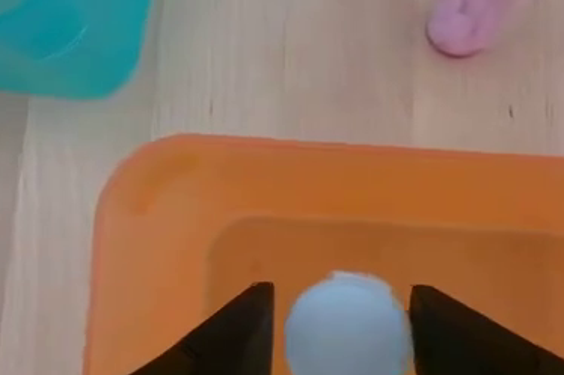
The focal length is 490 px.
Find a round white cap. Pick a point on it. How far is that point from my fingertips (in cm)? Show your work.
Where the fingertips would meet: pixel (345, 310), depth ≈ 11.0 cm
Round white cap: pixel (344, 342), depth ≈ 9.7 cm
Ahead = object depth - fingertip depth = 9.7 - 11.0 = -1.3 cm
Right of the fingertips ≈ -0.1 cm
Down from the fingertips ≈ 0.4 cm
Total distance = sqrt(ahead^2 + right^2 + down^2) = sqrt((-1.3)^2 + (-0.1)^2 + 0.4^2) = 1.4 cm
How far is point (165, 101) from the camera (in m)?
0.179
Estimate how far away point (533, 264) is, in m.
0.166
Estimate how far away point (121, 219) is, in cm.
10.9
